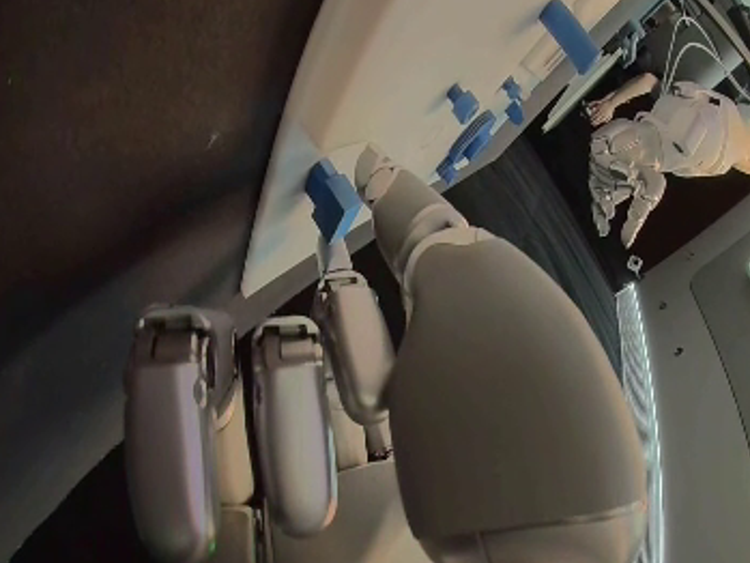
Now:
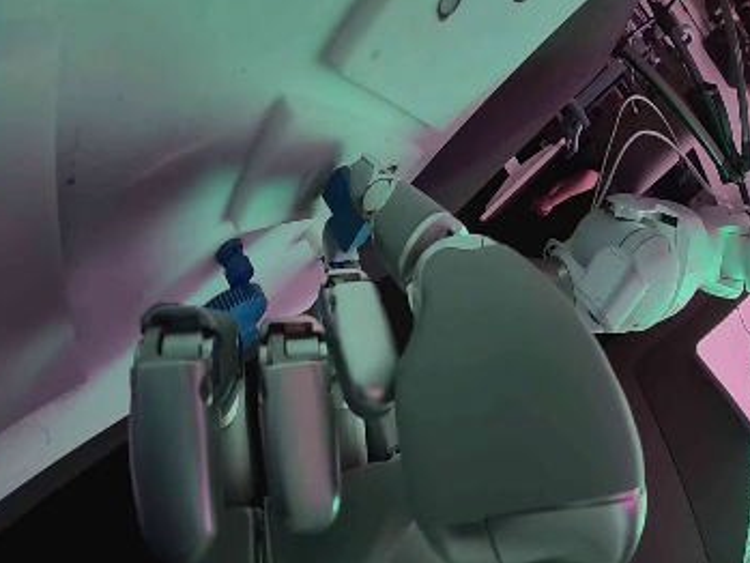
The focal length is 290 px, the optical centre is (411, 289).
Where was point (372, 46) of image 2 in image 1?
[590, 3]
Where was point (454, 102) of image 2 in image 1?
[592, 23]
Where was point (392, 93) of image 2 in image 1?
[583, 19]
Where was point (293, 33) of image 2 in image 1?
out of view
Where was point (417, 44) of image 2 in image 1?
[598, 2]
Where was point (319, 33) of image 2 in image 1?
out of view
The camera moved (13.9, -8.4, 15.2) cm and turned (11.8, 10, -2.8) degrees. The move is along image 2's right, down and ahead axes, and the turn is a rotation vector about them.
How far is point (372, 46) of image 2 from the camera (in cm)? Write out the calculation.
Match in image 1: (590, 3)
Lens distortion: too large to triangulate
Estimated depth ≈ 8.2 cm
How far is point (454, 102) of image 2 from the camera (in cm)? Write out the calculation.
Match in image 1: (592, 23)
Lens distortion: too large to triangulate
Estimated depth ≈ 15.7 cm
